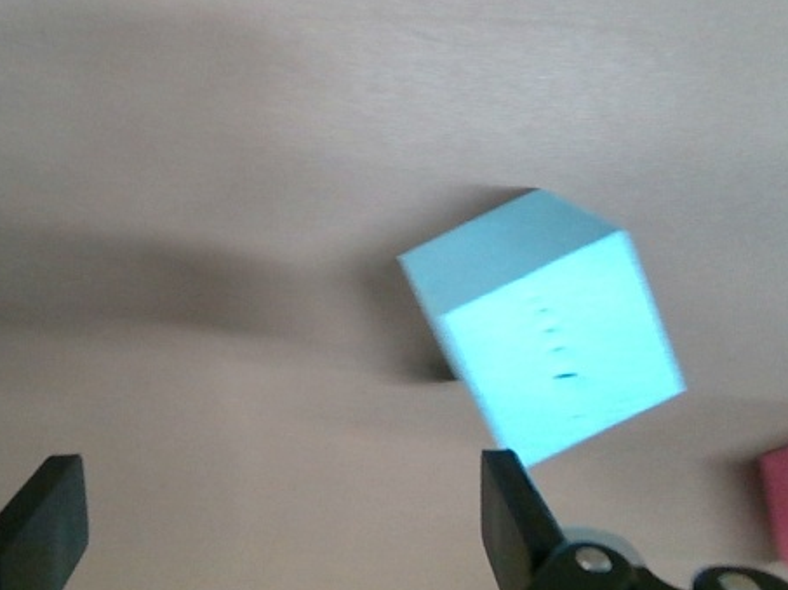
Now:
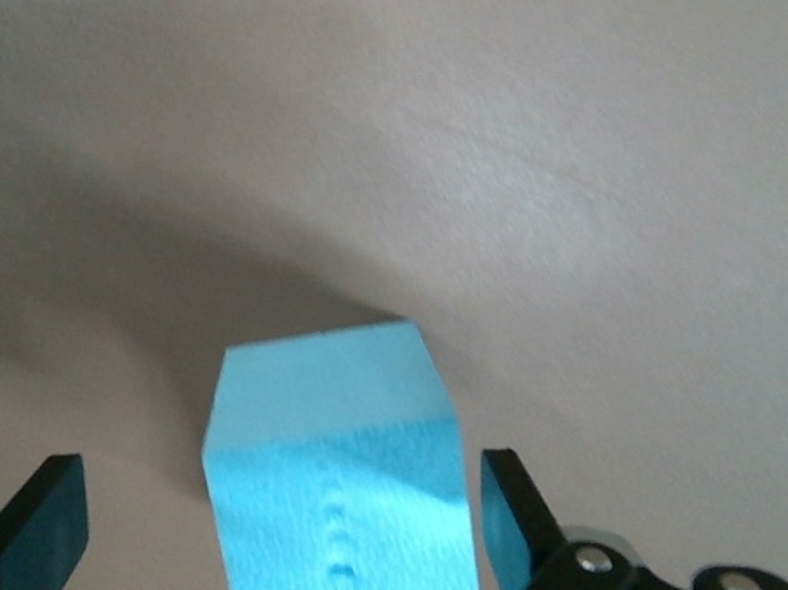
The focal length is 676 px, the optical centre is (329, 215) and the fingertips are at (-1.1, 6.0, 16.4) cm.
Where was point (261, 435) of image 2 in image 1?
[474, 292]
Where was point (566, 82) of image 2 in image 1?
out of view
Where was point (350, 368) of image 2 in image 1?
[512, 232]
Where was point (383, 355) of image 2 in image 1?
[532, 216]
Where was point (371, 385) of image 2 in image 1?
[536, 237]
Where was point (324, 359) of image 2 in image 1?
[487, 233]
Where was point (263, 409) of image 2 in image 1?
[461, 278]
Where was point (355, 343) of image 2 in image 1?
[504, 216]
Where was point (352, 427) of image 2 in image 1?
[540, 266]
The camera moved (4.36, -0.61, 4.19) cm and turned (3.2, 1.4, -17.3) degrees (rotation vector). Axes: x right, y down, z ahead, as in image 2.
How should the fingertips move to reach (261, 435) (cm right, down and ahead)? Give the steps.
In image 1: (474, 292)
Lens distortion: small
Without the rotation = (474, 292) rotated by (-3.2, -1.4, 17.3) degrees = (423, 367)
Shift in x = 423 - 261 = 162 px
Pixels from centre = 423 - 329 = 94 px
Depth = (focal length · move right - pixels from centre · move ahead) / shift = (676 · 4.36 - 94 · 4.19) / 162 = (2947.36 - 393.86) / 162 = 2553.5 / 162 = 15.8 cm
Right of the camera = (x - centre x) · depth / focal length = (261 - 329) · 15.8 / 676 = -1.6 cm
Down from the camera = (y - centre y) · depth / focal length = (435 - 215) · 15.8 / 676 = 5.1 cm
From the fingertips = (right, down, depth) - fingertips = (-1.6, 5.1, 15.8) - (-1.1, 6.0, 16.4) = (-0.5, -0.9, -0.6) cm
Between the fingers? yes
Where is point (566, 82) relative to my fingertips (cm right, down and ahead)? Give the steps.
In image 1: out of view, so can't triangulate
Depth by eye ≈ 19.8 cm
Right of the camera = (x - centre x) · depth / focal length = (566 - 329) · 19.8 / 676 = 6.9 cm
Down from the camera = (y - centre y) · depth / focal length = (82 - 215) · 19.8 / 676 = -3.9 cm
From the fingertips = (right, down, depth) - fingertips = (6.9, -3.9, 19.8) - (-1.1, 6.0, 16.4) = (8.0, -9.9, 3.4) cm
Between the fingers? no
